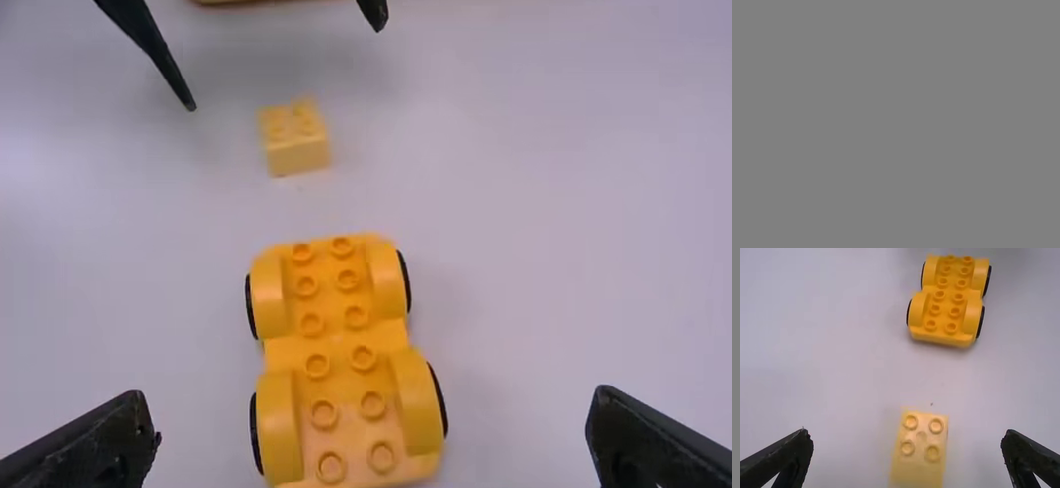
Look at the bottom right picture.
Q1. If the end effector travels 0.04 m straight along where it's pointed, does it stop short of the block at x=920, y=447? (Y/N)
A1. N

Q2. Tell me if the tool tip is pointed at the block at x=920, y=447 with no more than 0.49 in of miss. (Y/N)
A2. N

